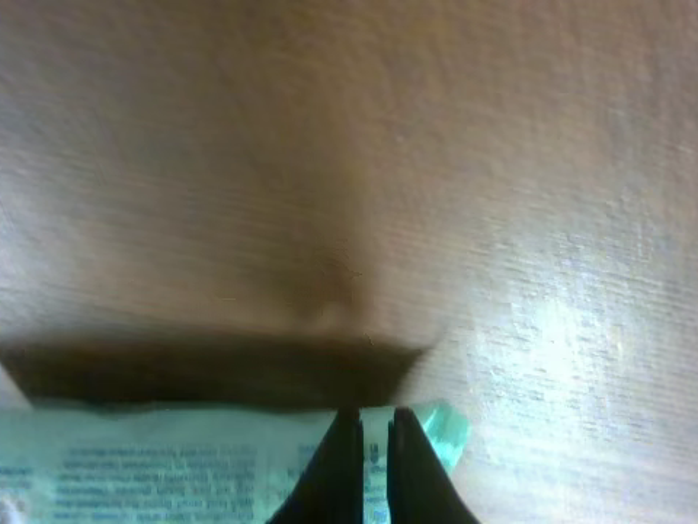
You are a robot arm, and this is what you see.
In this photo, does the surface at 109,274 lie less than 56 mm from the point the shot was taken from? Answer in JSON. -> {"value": false}
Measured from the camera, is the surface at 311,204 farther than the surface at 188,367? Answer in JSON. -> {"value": false}
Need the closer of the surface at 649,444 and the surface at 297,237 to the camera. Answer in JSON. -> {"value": "surface at 297,237"}
